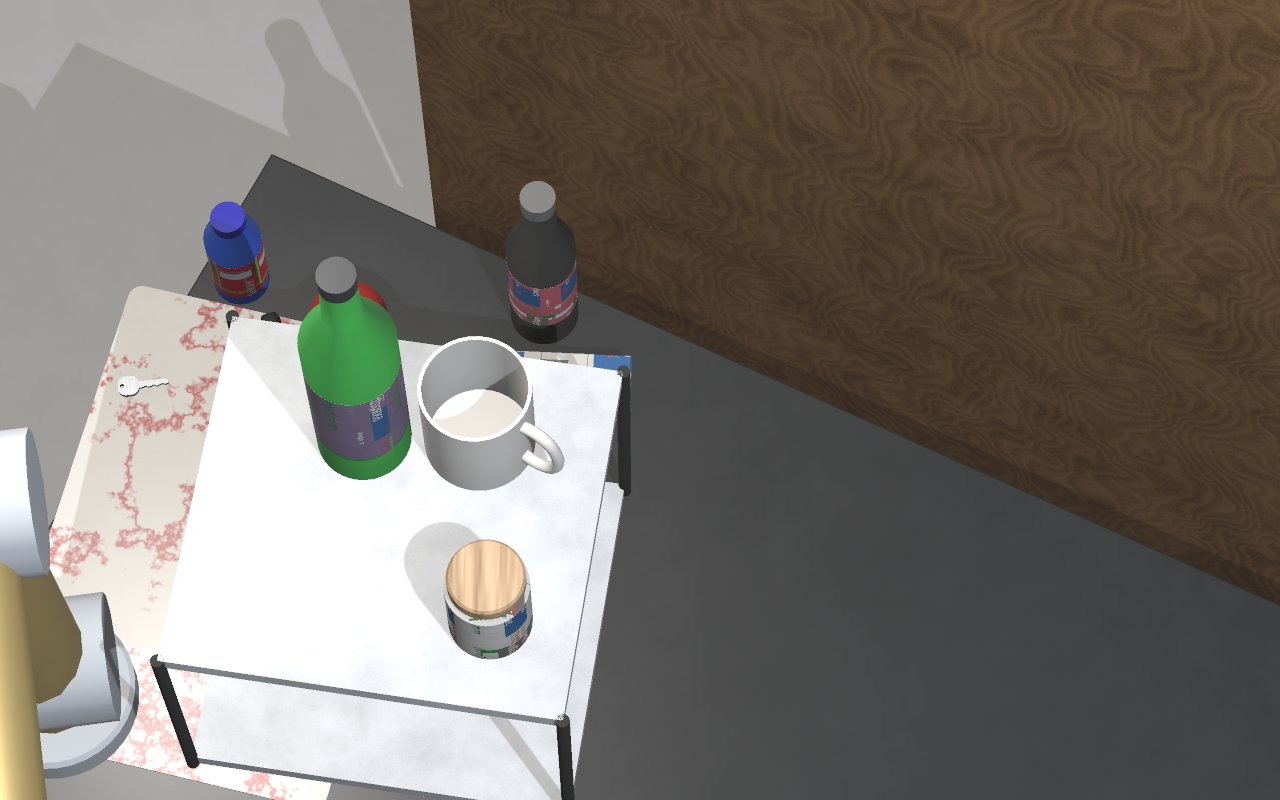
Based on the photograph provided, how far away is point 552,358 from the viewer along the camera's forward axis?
327.4cm

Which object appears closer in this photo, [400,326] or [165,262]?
[400,326]

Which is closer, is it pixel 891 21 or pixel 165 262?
pixel 891 21

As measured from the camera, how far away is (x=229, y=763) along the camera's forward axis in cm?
316.1

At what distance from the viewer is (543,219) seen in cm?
313.6

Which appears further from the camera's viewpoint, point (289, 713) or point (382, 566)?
point (289, 713)

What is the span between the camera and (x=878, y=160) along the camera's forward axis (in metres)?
3.476

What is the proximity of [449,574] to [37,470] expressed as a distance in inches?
12.92

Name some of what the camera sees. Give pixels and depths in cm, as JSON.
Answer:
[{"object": "mug", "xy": [481, 415], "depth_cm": 301.7}]

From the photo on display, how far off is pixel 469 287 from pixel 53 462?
0.915 meters

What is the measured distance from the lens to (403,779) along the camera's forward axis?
3152mm

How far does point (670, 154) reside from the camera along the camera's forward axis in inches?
144.49

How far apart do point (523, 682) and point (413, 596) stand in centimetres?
11.3

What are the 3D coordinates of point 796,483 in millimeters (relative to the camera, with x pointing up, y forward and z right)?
(-73, 3276, 136)

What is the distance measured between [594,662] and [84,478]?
1.572 feet

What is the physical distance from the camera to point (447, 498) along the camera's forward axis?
9.819 ft

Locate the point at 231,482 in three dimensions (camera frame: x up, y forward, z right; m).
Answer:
(-0.066, 2.999, -0.326)

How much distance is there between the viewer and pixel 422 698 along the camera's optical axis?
115.20 inches
